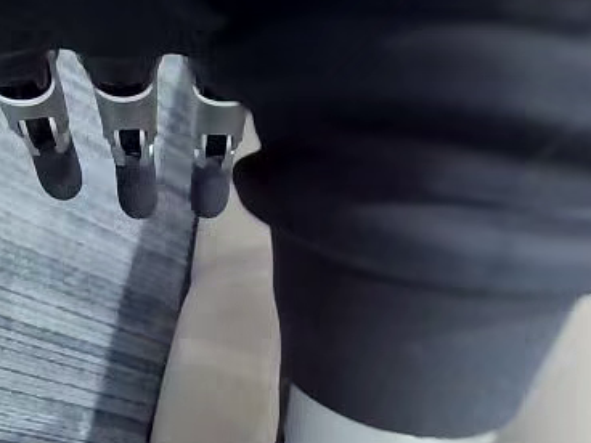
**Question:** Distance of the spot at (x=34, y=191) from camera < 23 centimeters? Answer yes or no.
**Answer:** No.

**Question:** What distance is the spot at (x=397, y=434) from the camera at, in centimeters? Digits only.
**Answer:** 7.0

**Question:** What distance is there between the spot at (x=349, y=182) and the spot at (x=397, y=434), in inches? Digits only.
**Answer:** 1.5

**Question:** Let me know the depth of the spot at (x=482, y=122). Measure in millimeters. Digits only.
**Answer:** 55

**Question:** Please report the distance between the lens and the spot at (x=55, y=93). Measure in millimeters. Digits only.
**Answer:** 133

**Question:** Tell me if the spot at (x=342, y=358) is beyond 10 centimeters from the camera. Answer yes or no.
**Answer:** No.

